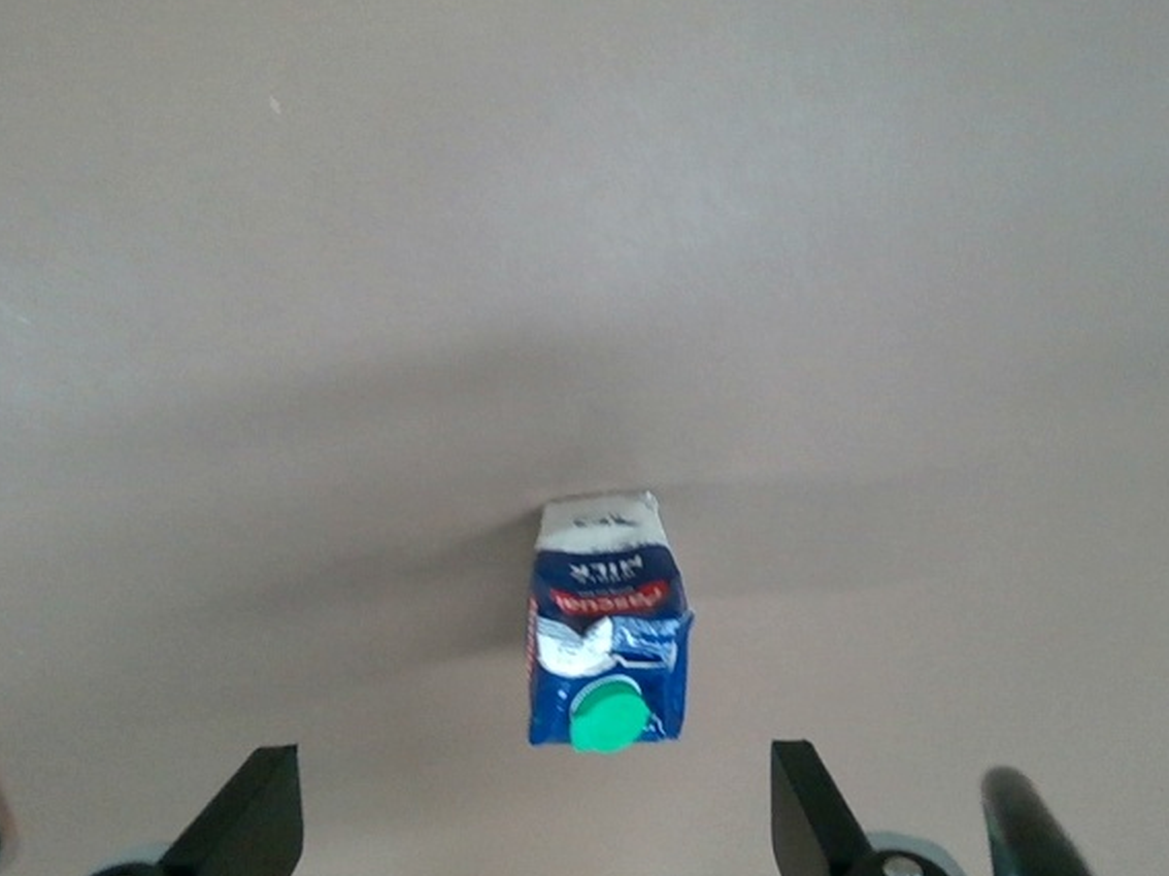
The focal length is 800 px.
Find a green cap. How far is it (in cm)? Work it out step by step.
Pixel: (609, 718)
Endpoints: (572, 714), (648, 714)
Size in the image = 648 - 572 = 76 px
Actual size ≈ 3.3 cm
Depth = focal length × actual size / size in the image = 800 × 3.3 / 76 = 34.7 cm
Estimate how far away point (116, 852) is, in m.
0.574
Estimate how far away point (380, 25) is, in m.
0.453
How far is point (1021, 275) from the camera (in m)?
0.496
